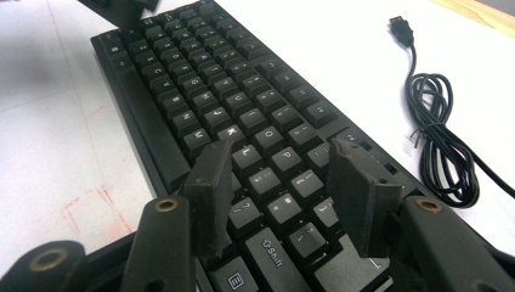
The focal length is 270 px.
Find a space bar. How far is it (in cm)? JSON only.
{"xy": [173, 166], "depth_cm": 15.5}
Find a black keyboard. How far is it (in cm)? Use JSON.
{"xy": [207, 88], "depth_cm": 19.4}
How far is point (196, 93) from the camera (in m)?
0.191
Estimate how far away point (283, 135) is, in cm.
16.8
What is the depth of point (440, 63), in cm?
24.1
